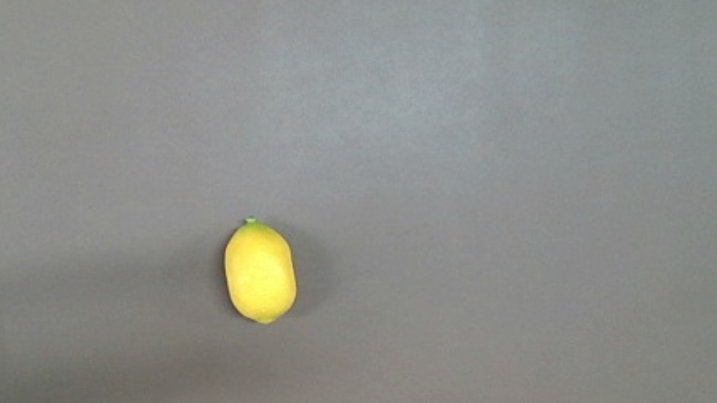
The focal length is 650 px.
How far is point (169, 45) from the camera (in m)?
0.563
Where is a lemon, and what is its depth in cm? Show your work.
Pixel: (259, 273)
Endpoints: (250, 217), (268, 323)
Span in the image = √((268 - 250)² + (323 - 217)²) = 108 px
Actual span ≈ 9.3 cm
Depth = focal length · actual span / span in the image = 650 · 9.3 / 108 = 56.0 cm
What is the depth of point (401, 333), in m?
0.610
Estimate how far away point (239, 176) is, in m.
0.584
